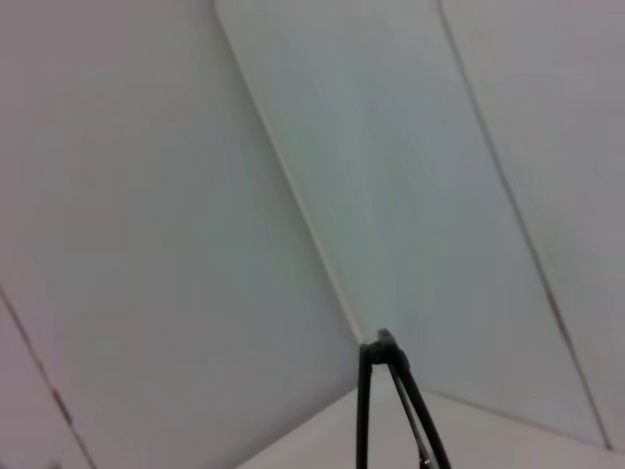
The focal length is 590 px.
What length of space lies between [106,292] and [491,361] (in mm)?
442

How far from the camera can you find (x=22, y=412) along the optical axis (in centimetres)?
65.5

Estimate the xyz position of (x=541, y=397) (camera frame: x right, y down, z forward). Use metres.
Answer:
(0.221, 0.160, 0.593)

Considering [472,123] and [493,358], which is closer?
[472,123]

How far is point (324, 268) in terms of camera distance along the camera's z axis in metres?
0.841

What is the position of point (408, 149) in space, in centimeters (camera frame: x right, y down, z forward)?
(8.9, -8.7, 58.7)

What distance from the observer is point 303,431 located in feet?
2.700

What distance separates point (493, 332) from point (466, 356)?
0.073m

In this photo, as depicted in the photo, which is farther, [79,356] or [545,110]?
[79,356]

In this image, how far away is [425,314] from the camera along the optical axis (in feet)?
2.312

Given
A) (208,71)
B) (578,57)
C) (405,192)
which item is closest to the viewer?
(578,57)

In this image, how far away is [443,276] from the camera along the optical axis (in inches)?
25.09

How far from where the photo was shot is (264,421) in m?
0.801

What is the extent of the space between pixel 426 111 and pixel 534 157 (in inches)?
4.63

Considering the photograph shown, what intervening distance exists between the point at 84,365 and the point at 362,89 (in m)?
0.441

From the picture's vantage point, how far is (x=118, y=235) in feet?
2.311

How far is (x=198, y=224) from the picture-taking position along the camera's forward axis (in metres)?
0.751

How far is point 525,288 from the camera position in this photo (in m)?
0.540

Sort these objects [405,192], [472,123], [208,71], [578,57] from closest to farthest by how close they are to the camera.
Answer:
[578,57], [472,123], [405,192], [208,71]

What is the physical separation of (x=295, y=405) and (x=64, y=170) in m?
0.428

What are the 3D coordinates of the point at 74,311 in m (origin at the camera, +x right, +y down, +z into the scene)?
(-0.279, 0.086, 0.681)
